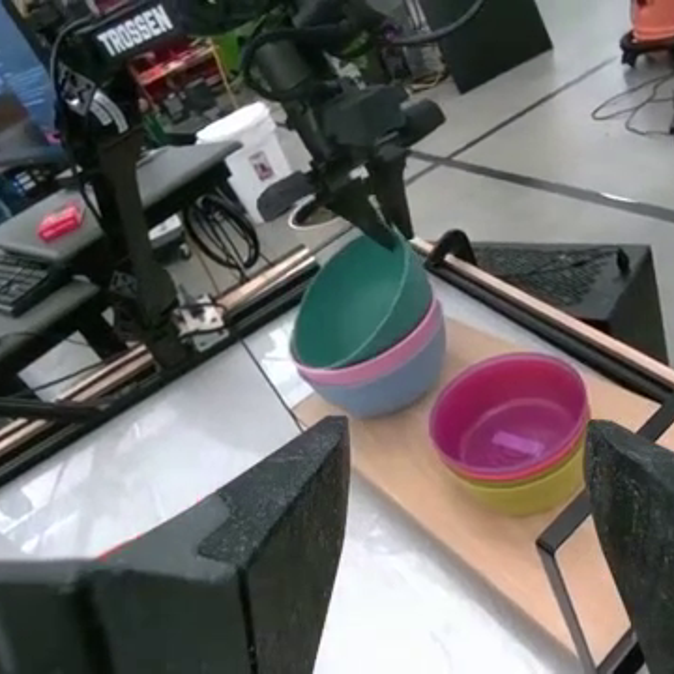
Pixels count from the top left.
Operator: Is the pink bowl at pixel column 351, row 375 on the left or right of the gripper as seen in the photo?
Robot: left
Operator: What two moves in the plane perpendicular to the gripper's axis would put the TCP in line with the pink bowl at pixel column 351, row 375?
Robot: left: 2.5 in, down: 6.1 in
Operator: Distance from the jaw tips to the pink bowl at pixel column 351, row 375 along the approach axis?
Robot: 14.9 in
